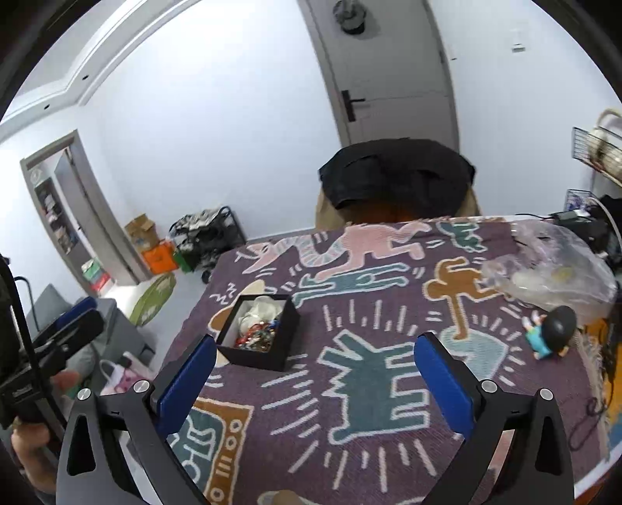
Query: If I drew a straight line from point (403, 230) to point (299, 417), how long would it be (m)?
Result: around 0.433 m
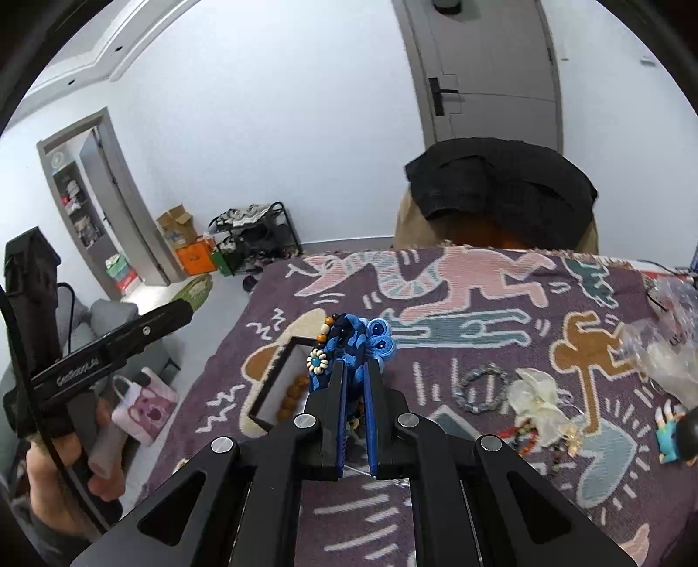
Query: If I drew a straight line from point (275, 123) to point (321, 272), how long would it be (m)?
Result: around 1.471 m
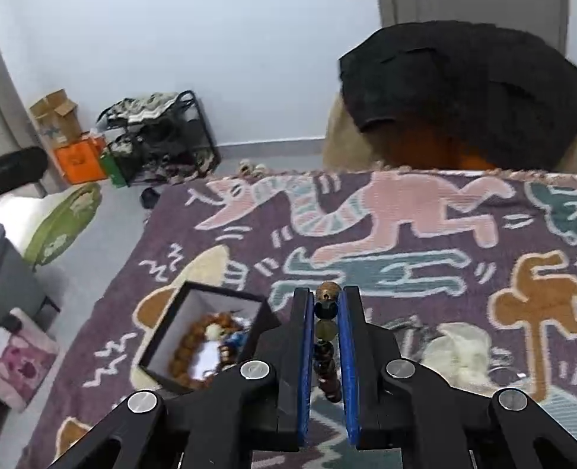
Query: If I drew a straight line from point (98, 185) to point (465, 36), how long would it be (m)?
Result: around 2.454 m
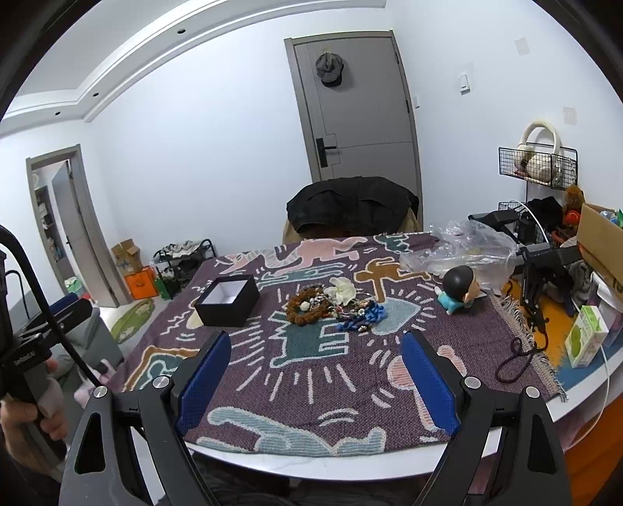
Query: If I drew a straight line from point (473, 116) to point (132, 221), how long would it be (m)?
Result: around 2.995 m
